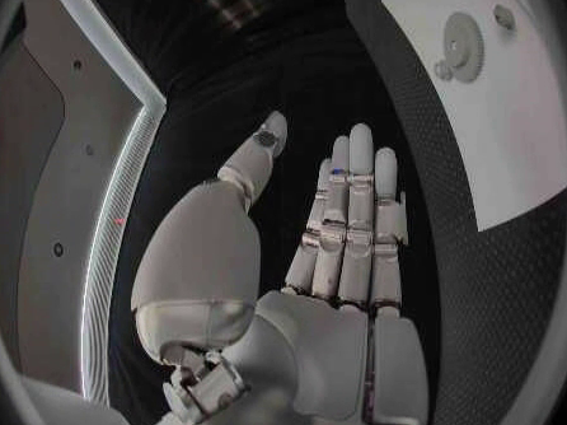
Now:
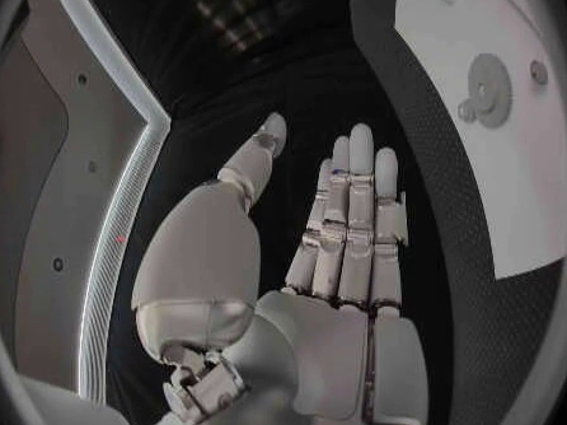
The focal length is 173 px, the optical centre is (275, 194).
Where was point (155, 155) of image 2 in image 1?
[152, 135]
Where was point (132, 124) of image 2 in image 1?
[128, 105]
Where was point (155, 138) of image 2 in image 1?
[152, 118]
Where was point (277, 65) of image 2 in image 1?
[273, 43]
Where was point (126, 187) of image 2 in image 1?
[124, 169]
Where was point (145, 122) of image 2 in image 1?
[141, 104]
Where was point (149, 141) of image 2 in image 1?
[145, 122]
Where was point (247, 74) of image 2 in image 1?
[243, 52]
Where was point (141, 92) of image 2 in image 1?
[137, 74]
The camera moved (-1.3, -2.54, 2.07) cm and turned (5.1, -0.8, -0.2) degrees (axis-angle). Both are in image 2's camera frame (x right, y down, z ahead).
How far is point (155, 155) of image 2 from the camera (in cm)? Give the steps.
Same point in image 1: (152, 135)
Lens distortion: too large to triangulate
Estimated depth ≈ 145.5 cm
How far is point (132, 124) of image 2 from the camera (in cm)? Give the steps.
Same point in image 1: (128, 105)
Lens distortion: too large to triangulate
Estimated depth ≈ 128.3 cm
